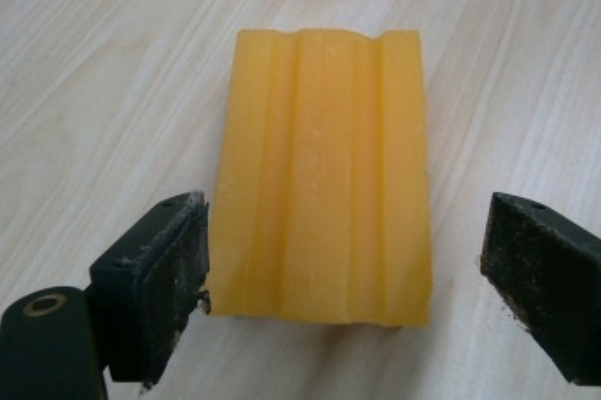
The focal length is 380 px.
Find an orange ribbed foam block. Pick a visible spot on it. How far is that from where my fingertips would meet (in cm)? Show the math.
Where the fingertips would meet: pixel (345, 215), depth: about 11.4 cm
Orange ribbed foam block: pixel (322, 241), depth: about 12.0 cm
Ahead = object depth - fingertip depth = 12.0 - 11.4 = 0.6 cm
Right of the fingertips: about -0.7 cm
Down from the fingertips: about 0.9 cm
Total distance = sqrt(ahead^2 + right^2 + down^2) = sqrt(0.6^2 + (-0.7)^2 + 0.9^2) = 1.3 cm
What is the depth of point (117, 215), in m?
0.16
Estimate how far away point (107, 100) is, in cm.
17.6
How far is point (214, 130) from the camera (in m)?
0.17
